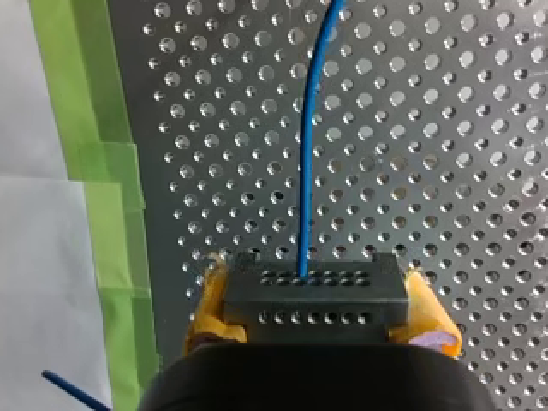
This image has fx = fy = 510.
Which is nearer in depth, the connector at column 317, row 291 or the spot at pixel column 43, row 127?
Going with the connector at column 317, row 291.
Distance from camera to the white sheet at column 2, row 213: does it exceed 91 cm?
No
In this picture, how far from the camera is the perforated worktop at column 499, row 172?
Estimated at 31 cm.
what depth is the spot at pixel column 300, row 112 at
About 33 cm.
